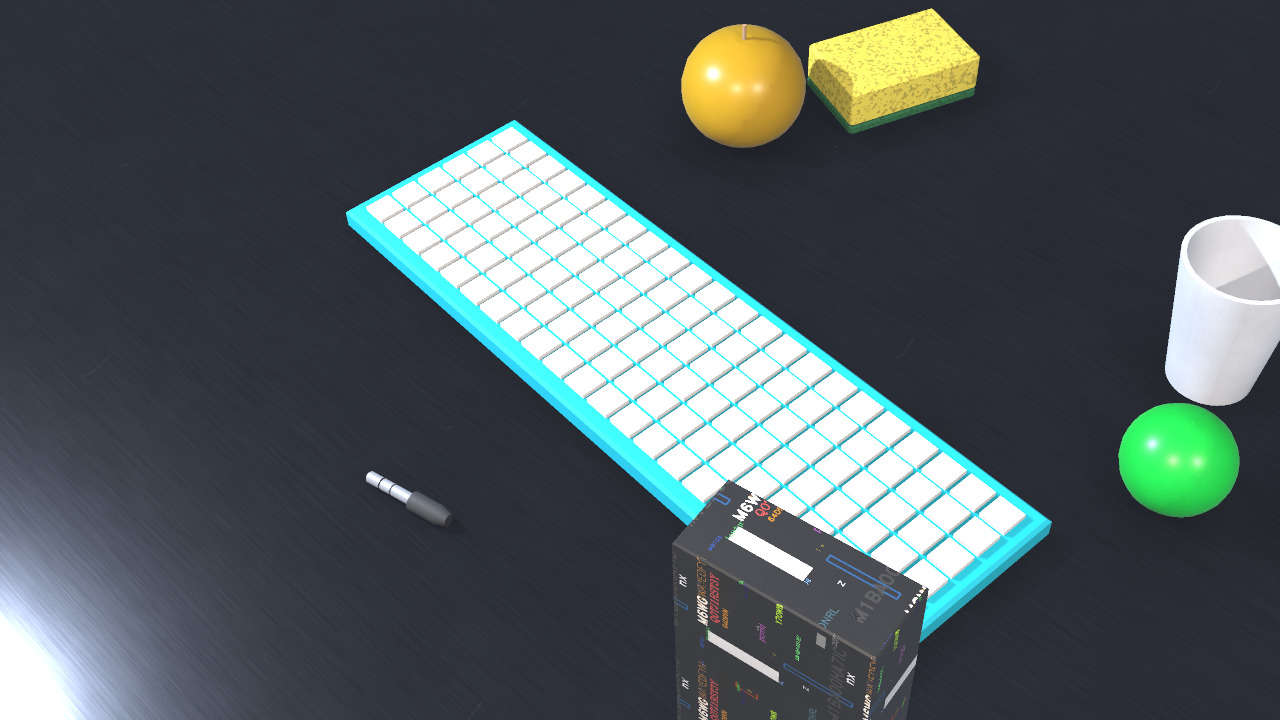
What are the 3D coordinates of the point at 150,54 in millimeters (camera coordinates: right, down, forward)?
(-340, -212, 1087)

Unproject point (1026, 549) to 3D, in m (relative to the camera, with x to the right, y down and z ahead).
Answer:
(0.191, 0.093, 0.772)

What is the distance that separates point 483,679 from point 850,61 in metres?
0.478

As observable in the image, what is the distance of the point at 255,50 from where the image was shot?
1086mm

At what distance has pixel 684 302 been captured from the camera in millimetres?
880

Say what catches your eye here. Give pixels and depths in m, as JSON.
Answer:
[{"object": "plug", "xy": [413, 500], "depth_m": 0.800}, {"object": "ball", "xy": [1178, 460], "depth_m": 0.751}]

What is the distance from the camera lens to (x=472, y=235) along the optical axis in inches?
36.39

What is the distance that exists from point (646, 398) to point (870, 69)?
29.8 centimetres

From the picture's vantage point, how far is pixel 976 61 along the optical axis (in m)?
1.002

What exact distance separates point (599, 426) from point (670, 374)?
52 millimetres

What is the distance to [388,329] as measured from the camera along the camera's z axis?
898 mm

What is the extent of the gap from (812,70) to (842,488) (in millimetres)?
345

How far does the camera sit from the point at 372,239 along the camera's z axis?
0.937m

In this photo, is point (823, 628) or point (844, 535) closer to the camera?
point (823, 628)

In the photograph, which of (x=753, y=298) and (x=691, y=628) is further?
(x=753, y=298)

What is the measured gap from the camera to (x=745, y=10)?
1098 mm

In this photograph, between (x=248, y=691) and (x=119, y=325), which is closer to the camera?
(x=248, y=691)

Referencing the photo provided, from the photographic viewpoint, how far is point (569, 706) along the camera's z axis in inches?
28.64
